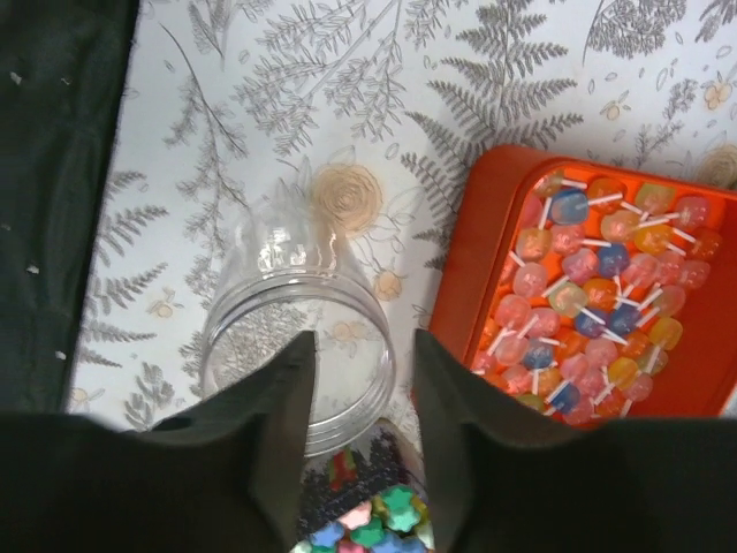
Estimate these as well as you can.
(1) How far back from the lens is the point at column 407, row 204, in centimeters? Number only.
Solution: 25.1
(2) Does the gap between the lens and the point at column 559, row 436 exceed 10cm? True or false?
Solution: False.
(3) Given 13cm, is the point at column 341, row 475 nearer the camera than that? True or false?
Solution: False.
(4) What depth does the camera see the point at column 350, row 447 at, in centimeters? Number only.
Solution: 29.3
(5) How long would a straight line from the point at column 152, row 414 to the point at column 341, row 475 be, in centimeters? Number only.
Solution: 12.0
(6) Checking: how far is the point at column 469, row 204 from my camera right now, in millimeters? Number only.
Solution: 244
